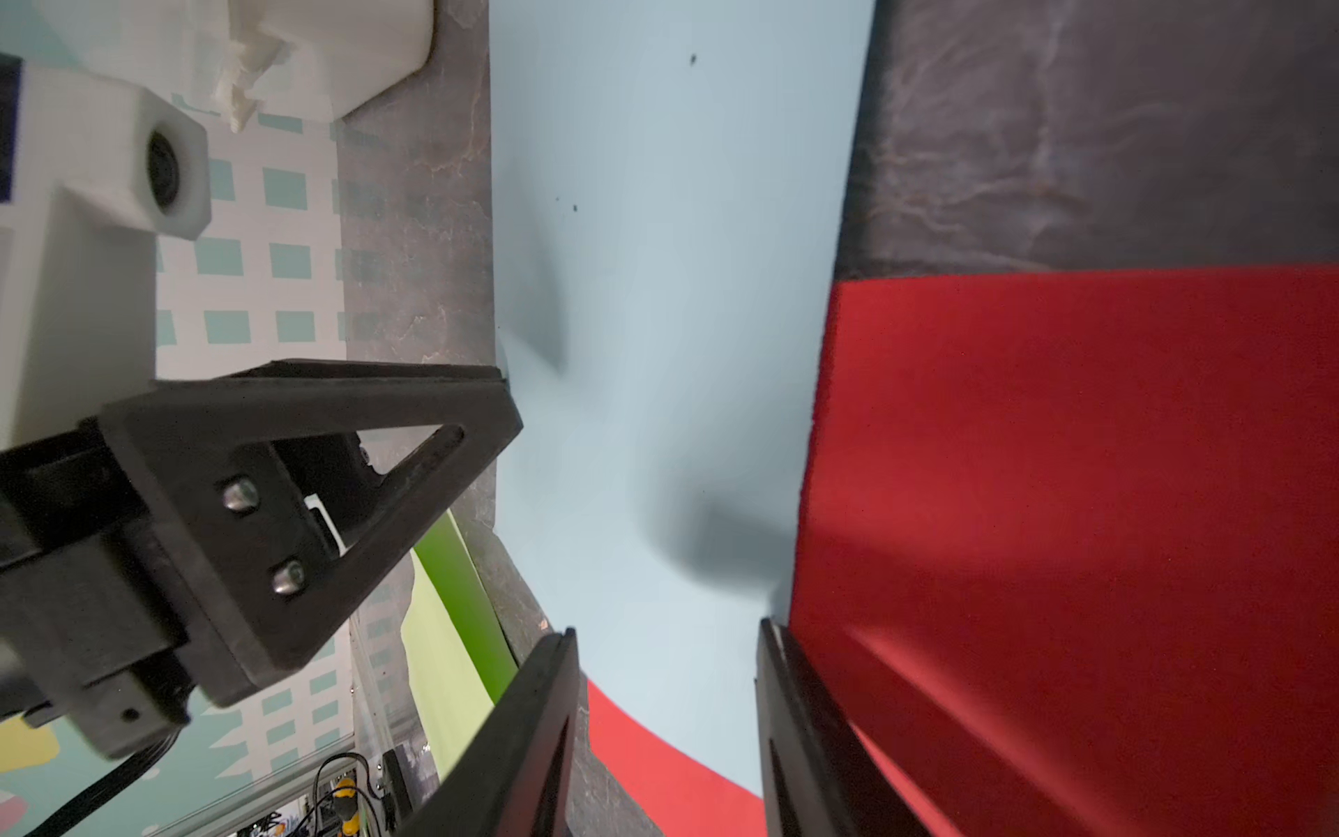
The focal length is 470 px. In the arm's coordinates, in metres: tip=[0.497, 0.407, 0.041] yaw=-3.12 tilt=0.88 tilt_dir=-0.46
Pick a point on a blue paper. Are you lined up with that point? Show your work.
Blue paper: pixel (653, 290)
Where the gripper would land if lowered vertically: (732, 628)
Error right in the picture ≈ -0.022 m
Error up in the picture ≈ 0.075 m
Picture right, in the arm's axes = (cos(yaw), sin(yaw)) = (cos(-3.12), sin(-3.12)) = (-1.000, -0.022)
Picture up, in the arm's axes = (-sin(yaw), cos(yaw)) = (0.022, -1.000)
Move = error right × picture right + error up × picture up = -0.022 × (-1.000, -0.022) + 0.075 × (0.022, -1.000) = (0.024, -0.075) m
Goal = tip + move = (0.497, 0.407) + (0.024, -0.075) = (0.521, 0.332) m
Length of the move = √(0.024² + (-0.075)²) = 0.079 m
Lined up (within 0.02 m)? 0.079 ≥ 0.02, so no
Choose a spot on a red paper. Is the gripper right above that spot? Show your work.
Red paper: pixel (1050, 471)
Where the gripper would land if lowered vertically: (732, 628)
Error right in the picture ≈ 0.055 m
Error up in the picture ≈ 0.045 m
Picture right, in the arm's axes = (cos(yaw), sin(yaw)) = (cos(-3.12), sin(-3.12)) = (-1.000, -0.022)
Picture up, in the arm's axes = (-sin(yaw), cos(yaw)) = (0.022, -1.000)
Move = error right × picture right + error up × picture up = 0.055 × (-1.000, -0.022) + 0.045 × (0.022, -1.000) = (-0.054, -0.046) m
Goal = tip + move = (0.497, 0.407) + (-0.054, -0.046) = (0.443, 0.361) m
Length of the move = √((-0.054)² + (-0.046)²) = 0.071 m
Lined up (within 0.02 m)? 0.071 ≥ 0.02, so no
